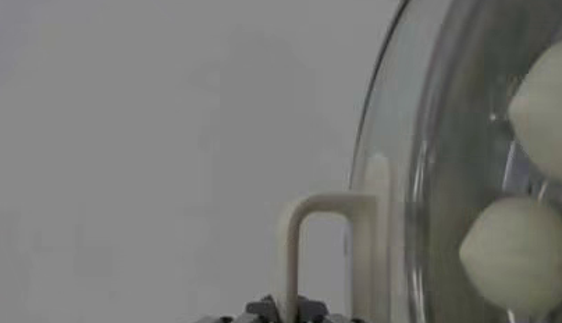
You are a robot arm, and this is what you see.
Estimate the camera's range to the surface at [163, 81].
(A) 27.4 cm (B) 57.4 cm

(B) 57.4 cm

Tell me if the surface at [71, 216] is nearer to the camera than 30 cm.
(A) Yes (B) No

(B) No

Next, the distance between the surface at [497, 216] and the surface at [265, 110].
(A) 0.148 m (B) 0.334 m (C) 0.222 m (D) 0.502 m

(B) 0.334 m

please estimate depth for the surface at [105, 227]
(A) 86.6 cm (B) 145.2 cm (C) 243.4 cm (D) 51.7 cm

(D) 51.7 cm

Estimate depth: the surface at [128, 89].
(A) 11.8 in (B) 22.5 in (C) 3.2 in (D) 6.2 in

(B) 22.5 in

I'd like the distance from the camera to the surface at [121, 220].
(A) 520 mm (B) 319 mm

(A) 520 mm

